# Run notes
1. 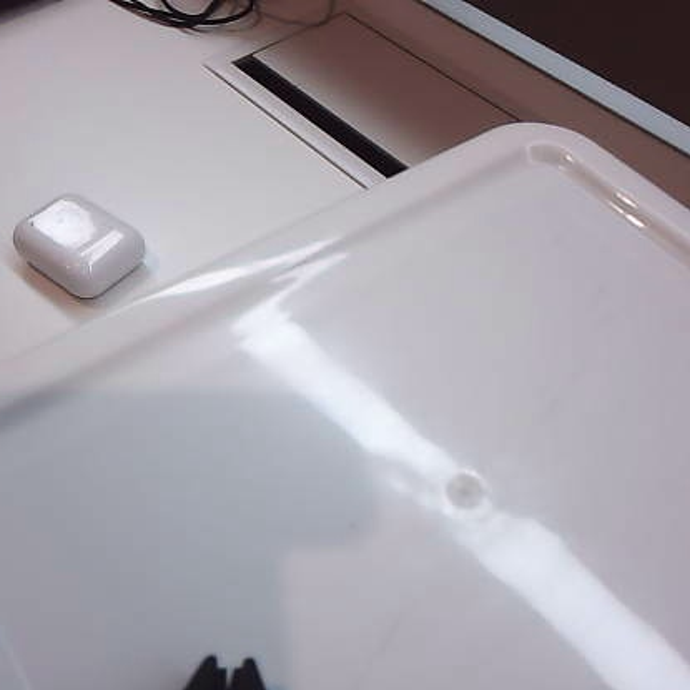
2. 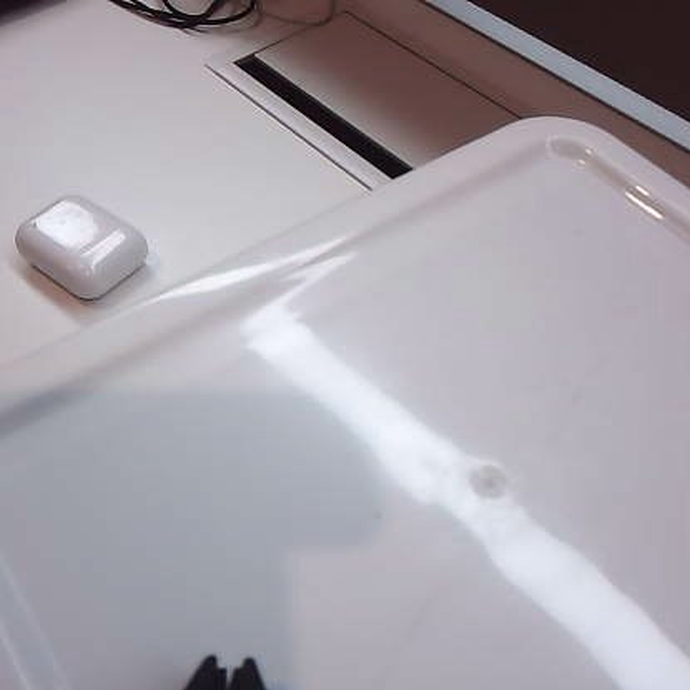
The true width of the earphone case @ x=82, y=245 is 5.2 centimeters.
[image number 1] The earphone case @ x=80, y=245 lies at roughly 34.7 centimeters from the camera.
